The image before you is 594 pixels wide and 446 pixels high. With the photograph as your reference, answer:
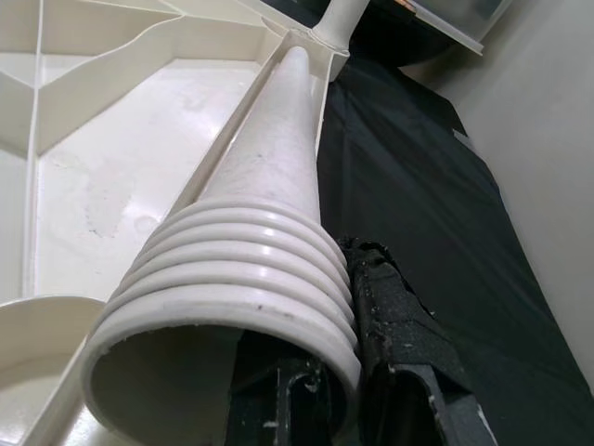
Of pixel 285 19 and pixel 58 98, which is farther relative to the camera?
pixel 285 19

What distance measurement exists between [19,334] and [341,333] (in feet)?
0.296

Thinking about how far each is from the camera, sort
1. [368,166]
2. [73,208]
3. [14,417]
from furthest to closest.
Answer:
[368,166] > [73,208] > [14,417]

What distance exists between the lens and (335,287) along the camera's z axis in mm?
68

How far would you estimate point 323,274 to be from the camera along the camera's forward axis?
67 mm

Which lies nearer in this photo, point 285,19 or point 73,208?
point 73,208

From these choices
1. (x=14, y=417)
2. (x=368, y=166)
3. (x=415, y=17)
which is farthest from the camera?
(x=415, y=17)

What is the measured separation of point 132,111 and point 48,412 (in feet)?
0.546

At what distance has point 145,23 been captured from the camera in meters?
0.233

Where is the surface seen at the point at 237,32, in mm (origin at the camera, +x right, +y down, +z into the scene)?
(-50, -147, 299)

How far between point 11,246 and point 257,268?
104mm

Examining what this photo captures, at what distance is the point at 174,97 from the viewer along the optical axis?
234 mm

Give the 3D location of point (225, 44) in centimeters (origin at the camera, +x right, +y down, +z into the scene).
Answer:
(-5.9, -13.7, 29.8)

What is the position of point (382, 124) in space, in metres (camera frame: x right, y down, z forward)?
(0.089, -0.100, 0.406)

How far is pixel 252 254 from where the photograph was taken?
0.062 m

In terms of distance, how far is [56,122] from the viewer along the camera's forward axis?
161 mm

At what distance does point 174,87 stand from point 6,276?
0.536 feet

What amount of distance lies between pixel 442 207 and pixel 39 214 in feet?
0.960

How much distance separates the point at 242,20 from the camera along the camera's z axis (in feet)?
1.115

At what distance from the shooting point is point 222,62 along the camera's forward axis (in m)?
0.301

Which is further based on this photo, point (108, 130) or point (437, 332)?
point (108, 130)

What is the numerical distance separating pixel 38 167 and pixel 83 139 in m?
0.028

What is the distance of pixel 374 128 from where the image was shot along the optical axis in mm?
382
